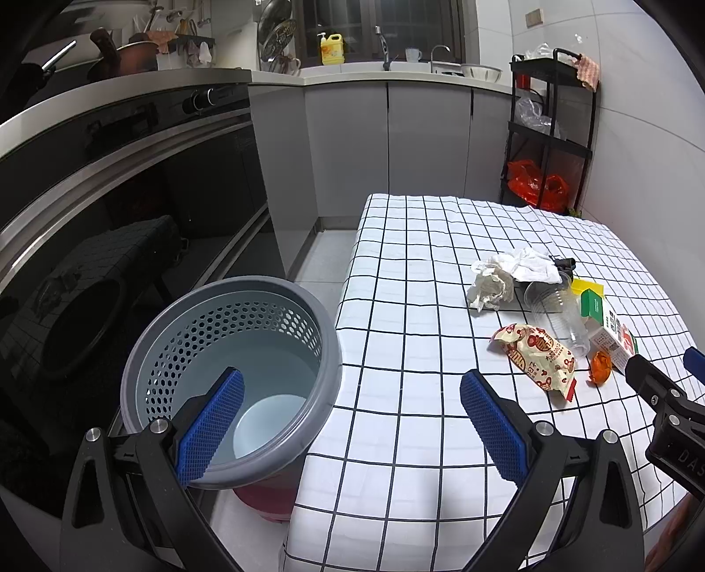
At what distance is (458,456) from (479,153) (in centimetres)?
118.4

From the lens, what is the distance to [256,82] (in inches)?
20.72

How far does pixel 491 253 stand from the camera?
0.40 metres

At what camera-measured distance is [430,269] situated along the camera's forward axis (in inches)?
14.57

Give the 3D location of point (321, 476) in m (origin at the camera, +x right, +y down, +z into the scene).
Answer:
(-0.025, 0.144, 0.177)

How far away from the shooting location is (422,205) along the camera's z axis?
0.54 metres

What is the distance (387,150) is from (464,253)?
2.812ft

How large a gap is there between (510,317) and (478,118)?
1.02 metres

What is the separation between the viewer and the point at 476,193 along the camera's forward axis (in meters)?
1.10

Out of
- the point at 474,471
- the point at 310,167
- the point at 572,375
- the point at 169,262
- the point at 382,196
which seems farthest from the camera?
the point at 310,167

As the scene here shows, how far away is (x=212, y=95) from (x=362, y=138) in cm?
79.0

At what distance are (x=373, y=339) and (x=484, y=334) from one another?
12.6cm

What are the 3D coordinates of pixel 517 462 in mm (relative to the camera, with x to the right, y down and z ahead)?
(48, 50, 57)

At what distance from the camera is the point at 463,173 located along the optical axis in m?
1.05

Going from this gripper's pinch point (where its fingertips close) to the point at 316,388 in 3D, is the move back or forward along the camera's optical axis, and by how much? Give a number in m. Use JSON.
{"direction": "forward", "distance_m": 0.084}

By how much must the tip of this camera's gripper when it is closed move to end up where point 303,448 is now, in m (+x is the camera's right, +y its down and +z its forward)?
(-0.040, 0.089, 0.060)

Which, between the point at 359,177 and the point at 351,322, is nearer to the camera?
the point at 351,322

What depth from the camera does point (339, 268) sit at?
3.662ft

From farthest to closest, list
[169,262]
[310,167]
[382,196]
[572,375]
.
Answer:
[310,167] → [382,196] → [169,262] → [572,375]

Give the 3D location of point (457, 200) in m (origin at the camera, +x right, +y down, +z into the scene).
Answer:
(0.235, -0.213, 0.555)

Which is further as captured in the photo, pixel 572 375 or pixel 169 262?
pixel 169 262

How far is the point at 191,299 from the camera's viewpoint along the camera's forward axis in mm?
326

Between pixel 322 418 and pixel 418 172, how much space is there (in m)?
1.14

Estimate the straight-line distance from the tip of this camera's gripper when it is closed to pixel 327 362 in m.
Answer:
0.11

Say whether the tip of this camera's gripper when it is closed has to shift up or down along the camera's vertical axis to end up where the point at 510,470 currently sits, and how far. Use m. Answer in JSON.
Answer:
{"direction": "down", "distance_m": 0.020}

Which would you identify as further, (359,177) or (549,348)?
(359,177)

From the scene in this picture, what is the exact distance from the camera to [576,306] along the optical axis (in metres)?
0.23
